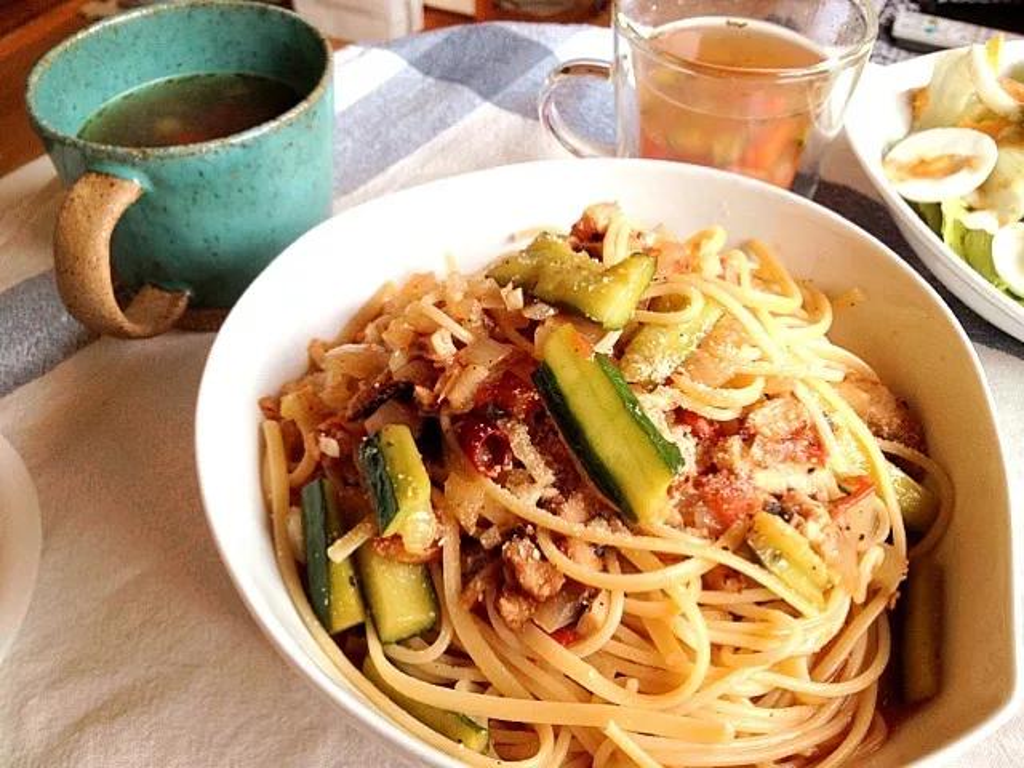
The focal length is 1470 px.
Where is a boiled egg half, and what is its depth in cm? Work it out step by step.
Position in the image: (940, 164)
Edge pixels: (885, 175), (997, 152)
Size in the image = √((997 − 885)² + (175 − 152)²) = 114 px
Physical size ≈ 4.2 cm
Distance from the camera = focal length × physical size / size in the image = 1470 × 4.2 / 114 = 54.2 cm
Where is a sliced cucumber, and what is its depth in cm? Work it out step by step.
Position in the image: (607, 426)
Edge pixels: (549, 336), (663, 519)
Size in the image = √((663 − 549)² + (519 − 336)²) = 216 px
Physical size ≈ 5.7 cm
Distance from the camera = focal length × physical size / size in the image = 1470 × 5.7 / 216 = 38.8 cm
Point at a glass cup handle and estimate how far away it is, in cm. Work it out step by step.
Position in the image: (552, 109)
Edge pixels: (570, 60), (572, 152)
Size in the image = √((572 − 570)² + (152 − 60)²) = 92 px
Physical size ≈ 3.6 cm
Distance from the camera = focal length × physical size / size in the image = 1470 × 3.6 / 92 = 57.5 cm
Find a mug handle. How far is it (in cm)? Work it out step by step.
Position in the image: (95, 263)
Edge pixels: (76, 181), (133, 338)
Size in the image = √((133 − 76)² + (338 − 181)²) = 167 px
Physical size ≈ 5.0 cm
Distance from the camera = focal length × physical size / size in the image = 1470 × 5.0 / 167 = 44.0 cm
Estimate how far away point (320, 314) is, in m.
0.460
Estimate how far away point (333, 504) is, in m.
0.412
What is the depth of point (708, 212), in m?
0.480
